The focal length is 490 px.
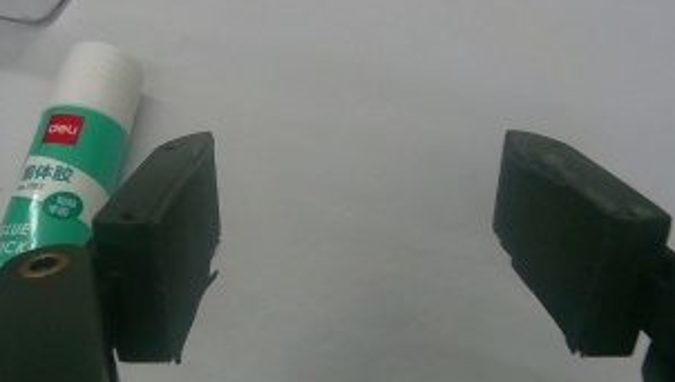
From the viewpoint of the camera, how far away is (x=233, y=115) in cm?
16.8

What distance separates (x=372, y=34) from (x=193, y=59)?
6.9cm

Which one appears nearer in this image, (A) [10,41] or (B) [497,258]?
(B) [497,258]

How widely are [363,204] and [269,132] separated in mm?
41

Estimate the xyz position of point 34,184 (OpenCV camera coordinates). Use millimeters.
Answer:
(-82, -2, 128)

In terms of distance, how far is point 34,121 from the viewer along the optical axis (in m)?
0.166

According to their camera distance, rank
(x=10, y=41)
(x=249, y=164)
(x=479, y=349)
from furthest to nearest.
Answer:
1. (x=10, y=41)
2. (x=249, y=164)
3. (x=479, y=349)

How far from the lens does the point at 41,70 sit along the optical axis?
17.6cm

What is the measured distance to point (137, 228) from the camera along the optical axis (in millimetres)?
69

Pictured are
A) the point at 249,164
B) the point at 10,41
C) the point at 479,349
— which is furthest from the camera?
the point at 10,41

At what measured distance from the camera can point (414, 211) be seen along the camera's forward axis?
6.03 inches

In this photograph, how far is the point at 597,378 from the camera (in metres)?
0.132

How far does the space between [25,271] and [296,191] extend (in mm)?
94

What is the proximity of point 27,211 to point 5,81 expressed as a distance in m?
0.079

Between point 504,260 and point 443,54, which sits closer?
point 504,260

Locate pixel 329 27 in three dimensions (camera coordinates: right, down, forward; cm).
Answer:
(-0.3, -6.4, 18.8)

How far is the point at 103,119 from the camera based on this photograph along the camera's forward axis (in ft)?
0.467

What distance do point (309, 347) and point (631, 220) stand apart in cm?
8.9

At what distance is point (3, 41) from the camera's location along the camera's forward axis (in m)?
0.182

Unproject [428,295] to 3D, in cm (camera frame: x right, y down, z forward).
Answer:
(2.6, 3.0, 14.1)

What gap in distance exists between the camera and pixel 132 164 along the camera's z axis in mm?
159

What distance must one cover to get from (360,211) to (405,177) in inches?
0.75

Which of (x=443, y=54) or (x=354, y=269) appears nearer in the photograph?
(x=354, y=269)
